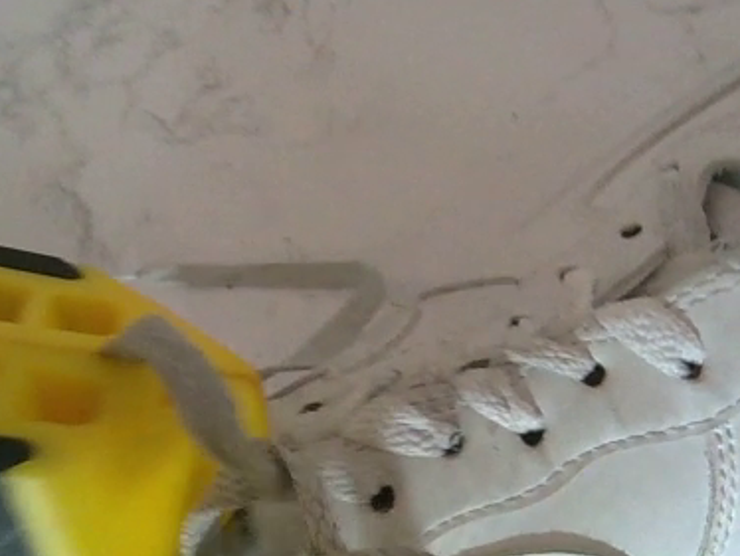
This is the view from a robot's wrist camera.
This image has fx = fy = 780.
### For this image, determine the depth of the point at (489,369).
12.2 cm

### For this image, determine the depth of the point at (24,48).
45.5 cm

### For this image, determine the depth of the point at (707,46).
21.9 cm

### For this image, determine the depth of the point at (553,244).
15.6 cm

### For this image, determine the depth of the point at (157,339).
10.1 cm

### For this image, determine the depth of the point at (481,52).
26.2 cm

